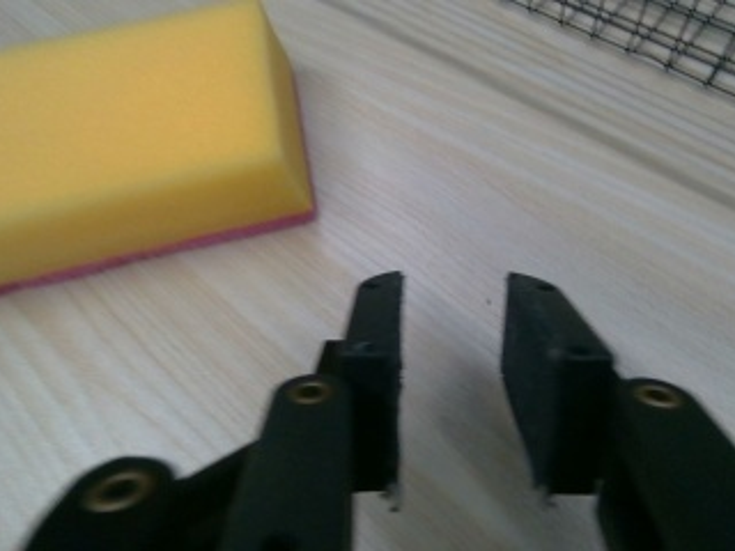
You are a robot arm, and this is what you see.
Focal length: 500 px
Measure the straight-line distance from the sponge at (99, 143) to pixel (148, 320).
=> 4.9 cm
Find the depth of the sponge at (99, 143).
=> 13.7 cm
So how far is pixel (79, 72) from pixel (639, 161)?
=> 16.6 cm
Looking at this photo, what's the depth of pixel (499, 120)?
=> 15.8 cm
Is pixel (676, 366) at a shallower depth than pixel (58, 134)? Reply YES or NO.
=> YES
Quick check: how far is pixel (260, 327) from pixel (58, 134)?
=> 7.6 cm
